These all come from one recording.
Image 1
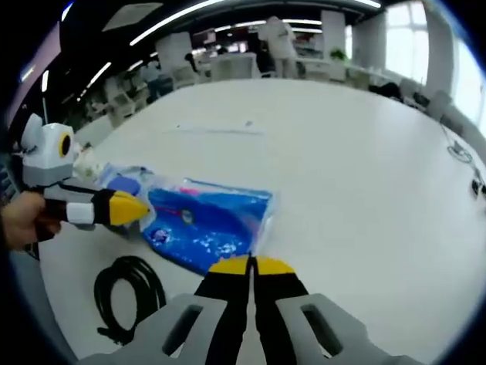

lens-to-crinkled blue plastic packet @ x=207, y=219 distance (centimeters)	16
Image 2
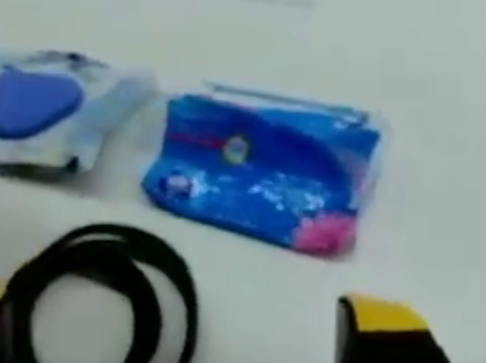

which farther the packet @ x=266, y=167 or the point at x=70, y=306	packet @ x=266, y=167
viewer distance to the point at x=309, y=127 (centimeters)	22
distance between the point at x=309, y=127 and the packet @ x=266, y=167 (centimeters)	4
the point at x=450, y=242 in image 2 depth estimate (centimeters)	20
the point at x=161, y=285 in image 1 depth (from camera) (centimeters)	13
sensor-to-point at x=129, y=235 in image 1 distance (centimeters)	18
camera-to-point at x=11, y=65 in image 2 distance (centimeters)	29
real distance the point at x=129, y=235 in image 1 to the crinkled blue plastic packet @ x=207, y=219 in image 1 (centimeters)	13
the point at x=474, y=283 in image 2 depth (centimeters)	19
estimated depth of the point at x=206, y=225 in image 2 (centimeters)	21
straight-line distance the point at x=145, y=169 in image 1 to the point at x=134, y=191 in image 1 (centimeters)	6
